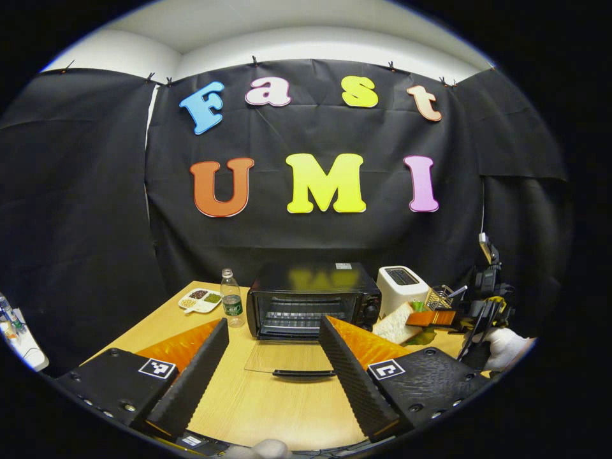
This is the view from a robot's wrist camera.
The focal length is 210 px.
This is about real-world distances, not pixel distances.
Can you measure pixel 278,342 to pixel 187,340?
About 47.1cm
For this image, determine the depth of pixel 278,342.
About 47.2cm
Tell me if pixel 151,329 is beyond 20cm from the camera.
Yes
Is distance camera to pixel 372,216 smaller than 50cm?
No
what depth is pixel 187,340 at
About 8.9cm
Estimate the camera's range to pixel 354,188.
About 85.5cm
